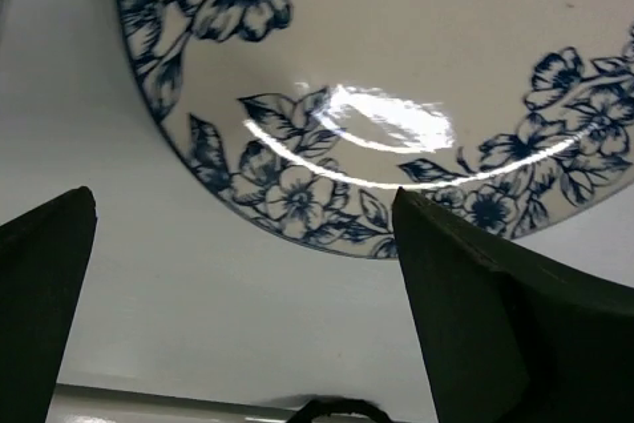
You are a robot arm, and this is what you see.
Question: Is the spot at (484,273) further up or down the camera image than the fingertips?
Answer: Down.

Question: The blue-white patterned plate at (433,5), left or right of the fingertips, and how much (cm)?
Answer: 6.1 cm to the right.

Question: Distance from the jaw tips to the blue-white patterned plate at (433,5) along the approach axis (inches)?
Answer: About 2.2 in.

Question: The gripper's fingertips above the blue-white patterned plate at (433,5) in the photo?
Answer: No.

